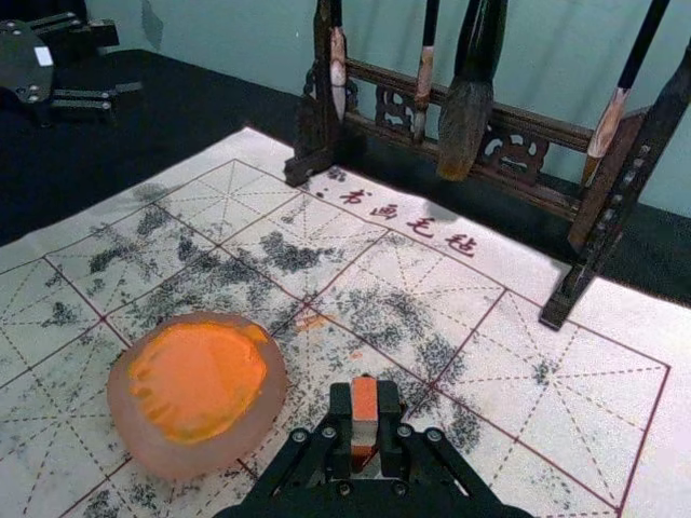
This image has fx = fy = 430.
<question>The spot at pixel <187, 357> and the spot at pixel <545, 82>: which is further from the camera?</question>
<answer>the spot at pixel <545, 82></answer>
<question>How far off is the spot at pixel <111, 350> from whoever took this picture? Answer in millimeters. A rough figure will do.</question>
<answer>273mm</answer>
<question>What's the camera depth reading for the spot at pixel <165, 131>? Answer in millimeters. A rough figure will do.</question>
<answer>498mm</answer>
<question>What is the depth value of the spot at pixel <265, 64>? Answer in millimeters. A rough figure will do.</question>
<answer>567mm</answer>
